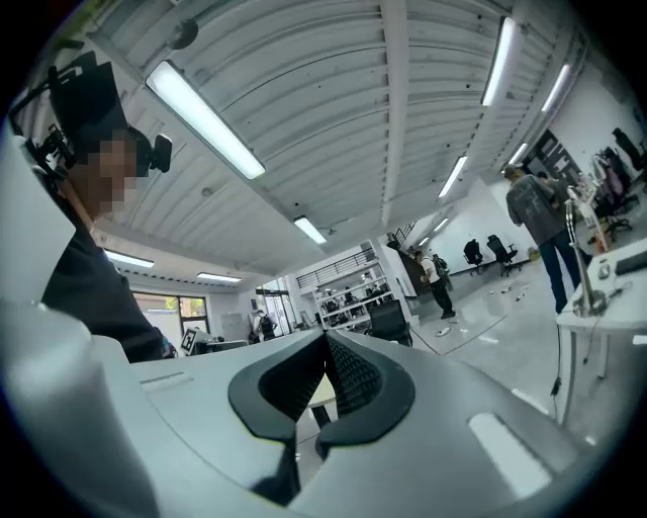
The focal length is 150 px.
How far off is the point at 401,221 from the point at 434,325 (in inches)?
118.42

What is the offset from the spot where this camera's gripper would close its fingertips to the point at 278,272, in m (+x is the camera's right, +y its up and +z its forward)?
(-1.556, -0.482, 4.734)

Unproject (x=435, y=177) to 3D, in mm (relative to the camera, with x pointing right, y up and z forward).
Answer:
(2497, 1808, 2828)

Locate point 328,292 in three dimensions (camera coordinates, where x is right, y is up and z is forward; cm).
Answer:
(5.0, -103.8, 424.7)

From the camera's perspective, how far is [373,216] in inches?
148.13

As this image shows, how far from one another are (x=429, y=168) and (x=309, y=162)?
2.468 m

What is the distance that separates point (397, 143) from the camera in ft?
5.290

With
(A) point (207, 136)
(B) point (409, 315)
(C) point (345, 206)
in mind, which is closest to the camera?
(A) point (207, 136)

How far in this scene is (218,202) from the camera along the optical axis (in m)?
1.789

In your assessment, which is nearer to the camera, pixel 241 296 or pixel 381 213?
pixel 381 213

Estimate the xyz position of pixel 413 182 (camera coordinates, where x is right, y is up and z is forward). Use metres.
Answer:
(1.900, 1.599, 2.850)

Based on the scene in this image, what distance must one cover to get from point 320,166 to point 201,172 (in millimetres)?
1482

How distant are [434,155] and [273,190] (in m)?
2.905

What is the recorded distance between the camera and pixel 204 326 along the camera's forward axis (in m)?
3.786

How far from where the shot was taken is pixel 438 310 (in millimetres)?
3640

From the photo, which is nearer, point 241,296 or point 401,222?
point 401,222

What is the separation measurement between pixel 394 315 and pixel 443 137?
2970mm

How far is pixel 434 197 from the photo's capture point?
374.8cm

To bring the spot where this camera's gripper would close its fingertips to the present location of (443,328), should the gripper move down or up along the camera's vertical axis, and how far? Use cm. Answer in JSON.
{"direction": "down", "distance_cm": 133.6}

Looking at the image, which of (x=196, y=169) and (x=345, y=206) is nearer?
(x=196, y=169)

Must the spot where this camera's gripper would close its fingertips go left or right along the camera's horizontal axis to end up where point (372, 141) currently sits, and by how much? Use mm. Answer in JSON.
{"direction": "right", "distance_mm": 622}

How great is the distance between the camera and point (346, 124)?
4.620 ft

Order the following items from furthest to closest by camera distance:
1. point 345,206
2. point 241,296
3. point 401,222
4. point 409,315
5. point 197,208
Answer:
point 241,296 > point 401,222 > point 409,315 > point 345,206 > point 197,208

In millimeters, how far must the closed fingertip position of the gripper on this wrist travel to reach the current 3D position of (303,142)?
1941

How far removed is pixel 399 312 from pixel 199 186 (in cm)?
299.9

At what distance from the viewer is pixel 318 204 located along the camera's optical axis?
8.825 feet

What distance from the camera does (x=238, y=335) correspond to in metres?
4.155
